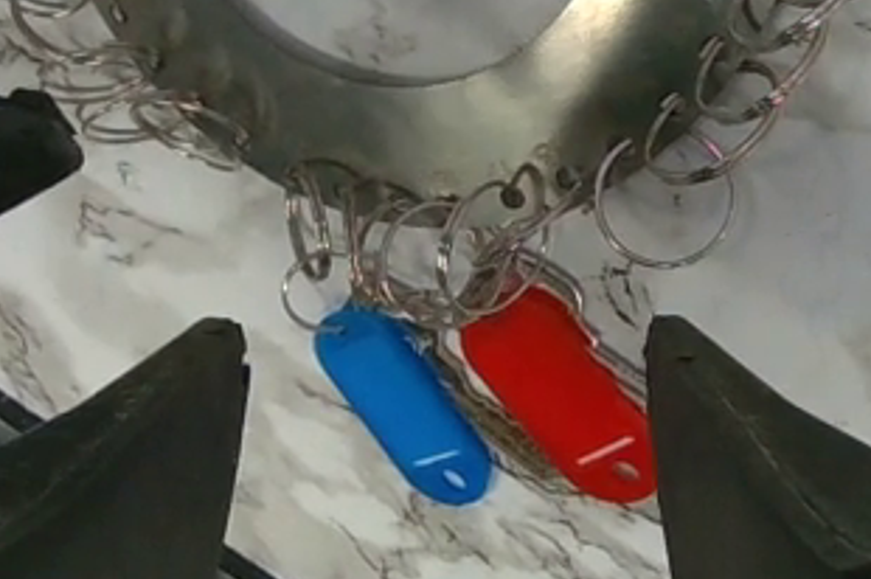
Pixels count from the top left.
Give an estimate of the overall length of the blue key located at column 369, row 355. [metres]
approx. 0.047 metres
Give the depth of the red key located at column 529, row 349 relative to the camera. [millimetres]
approx. 200 millimetres
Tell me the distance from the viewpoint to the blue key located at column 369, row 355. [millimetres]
approx. 218 millimetres
